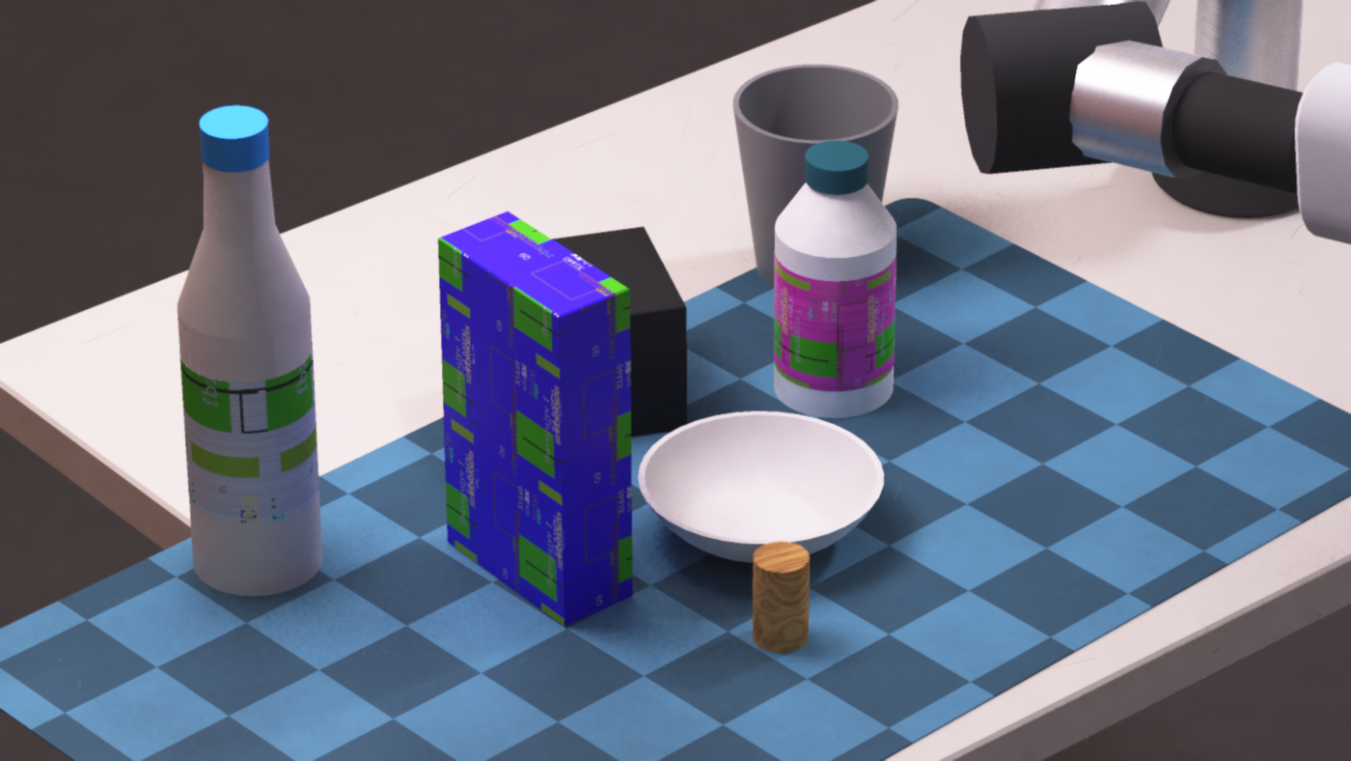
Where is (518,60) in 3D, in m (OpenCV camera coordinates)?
(-0.137, -0.280, 4.511)

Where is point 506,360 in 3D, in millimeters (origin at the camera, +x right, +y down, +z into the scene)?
(-76, -9, 2304)

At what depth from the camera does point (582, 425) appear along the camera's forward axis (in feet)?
7.526

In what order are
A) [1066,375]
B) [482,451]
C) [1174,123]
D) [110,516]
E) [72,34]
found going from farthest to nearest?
[72,34]
[110,516]
[1066,375]
[482,451]
[1174,123]

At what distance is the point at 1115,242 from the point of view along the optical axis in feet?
8.660

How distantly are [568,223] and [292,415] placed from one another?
367 millimetres

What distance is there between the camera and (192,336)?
2303mm

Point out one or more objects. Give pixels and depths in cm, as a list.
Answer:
- bottle [247, 377]: 230.3 cm
- box [537, 416]: 229.9 cm

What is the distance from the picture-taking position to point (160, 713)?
228.6 cm

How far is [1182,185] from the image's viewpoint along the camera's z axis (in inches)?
104.81

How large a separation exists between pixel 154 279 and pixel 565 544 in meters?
1.915

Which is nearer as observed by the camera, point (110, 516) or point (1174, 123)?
point (1174, 123)

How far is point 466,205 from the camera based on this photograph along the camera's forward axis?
2675 millimetres

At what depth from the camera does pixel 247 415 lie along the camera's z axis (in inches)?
91.09

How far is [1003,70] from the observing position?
2.221 meters

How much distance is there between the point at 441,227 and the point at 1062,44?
519mm

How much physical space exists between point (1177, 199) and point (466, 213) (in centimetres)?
36.8

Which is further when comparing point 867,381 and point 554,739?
point 867,381
